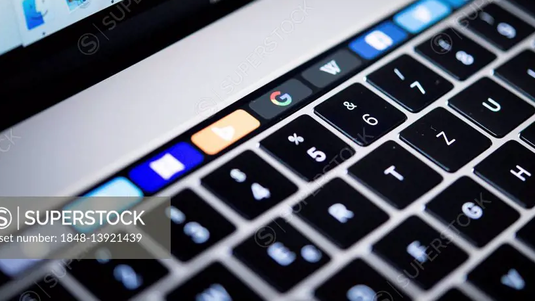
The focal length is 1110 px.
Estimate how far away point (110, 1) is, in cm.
28.3
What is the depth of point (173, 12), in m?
0.29
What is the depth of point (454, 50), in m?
0.30
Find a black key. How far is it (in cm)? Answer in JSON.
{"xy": [249, 185], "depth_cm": 25.9}
